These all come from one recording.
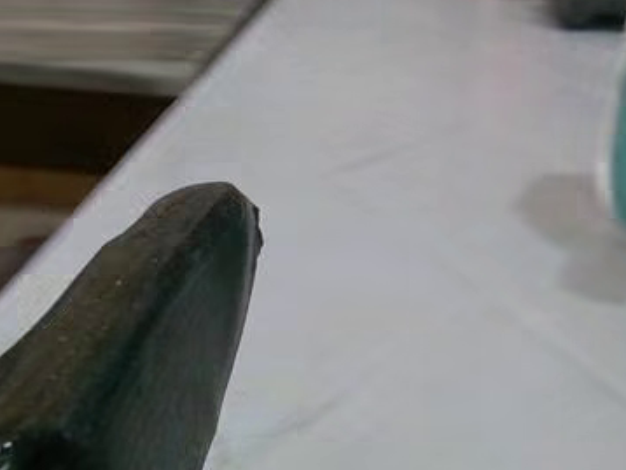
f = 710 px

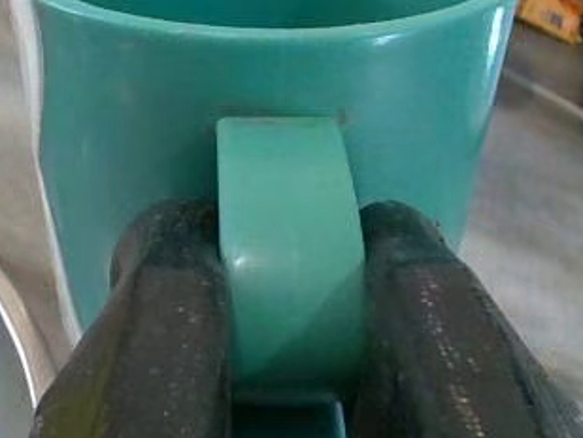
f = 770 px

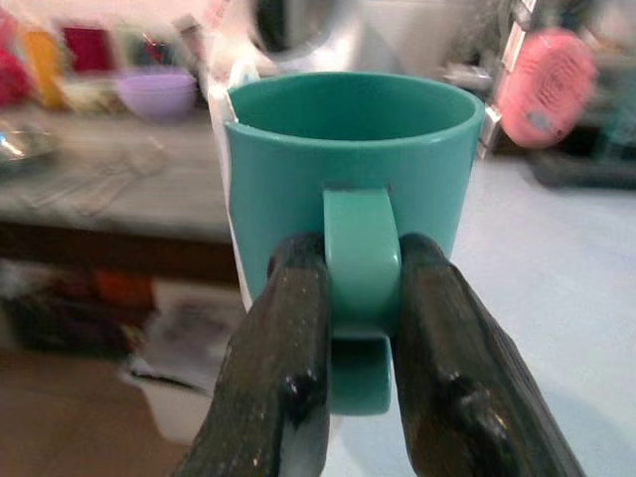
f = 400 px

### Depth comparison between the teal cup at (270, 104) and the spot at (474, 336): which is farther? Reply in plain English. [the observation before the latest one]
The teal cup at (270, 104) is further.

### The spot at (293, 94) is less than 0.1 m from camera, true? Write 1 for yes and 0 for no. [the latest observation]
0

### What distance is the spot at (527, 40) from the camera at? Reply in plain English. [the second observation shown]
Roughly 0.438 m.

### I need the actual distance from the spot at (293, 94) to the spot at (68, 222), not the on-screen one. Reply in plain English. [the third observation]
I'd say 0.351 m.

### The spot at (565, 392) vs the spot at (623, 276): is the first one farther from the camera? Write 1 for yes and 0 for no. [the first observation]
0

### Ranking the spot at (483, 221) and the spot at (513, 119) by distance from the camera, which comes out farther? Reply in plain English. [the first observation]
Probably the spot at (513, 119).

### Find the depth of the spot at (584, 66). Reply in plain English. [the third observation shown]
Estimated at 0.553 m.

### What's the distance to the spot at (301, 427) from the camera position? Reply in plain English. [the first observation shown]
Looks like 0.204 m.

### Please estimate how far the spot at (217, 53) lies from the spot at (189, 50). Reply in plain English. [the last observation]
Roughly 0.201 m.

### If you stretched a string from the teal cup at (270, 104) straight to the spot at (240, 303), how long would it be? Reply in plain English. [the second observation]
I get 0.028 m.

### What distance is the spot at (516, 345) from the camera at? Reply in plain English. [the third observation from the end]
It's roughly 0.234 m from the lens.

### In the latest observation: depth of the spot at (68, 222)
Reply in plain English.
Roughly 0.410 m.

